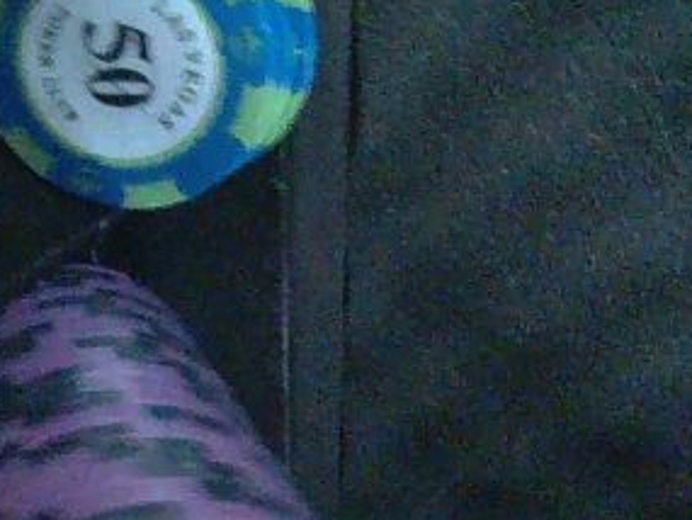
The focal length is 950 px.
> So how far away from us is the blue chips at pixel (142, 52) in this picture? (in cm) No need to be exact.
about 12 cm
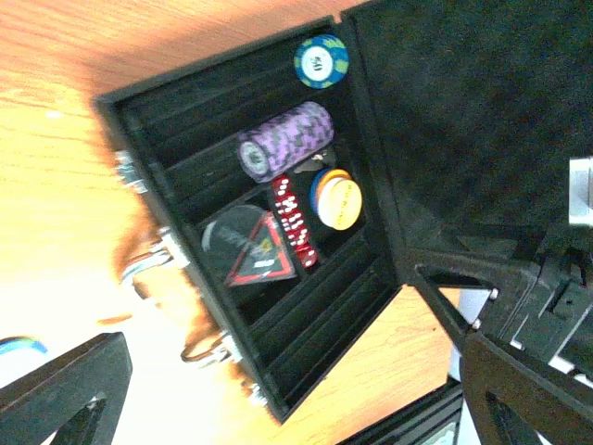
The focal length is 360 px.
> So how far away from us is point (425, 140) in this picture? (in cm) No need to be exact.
about 34 cm
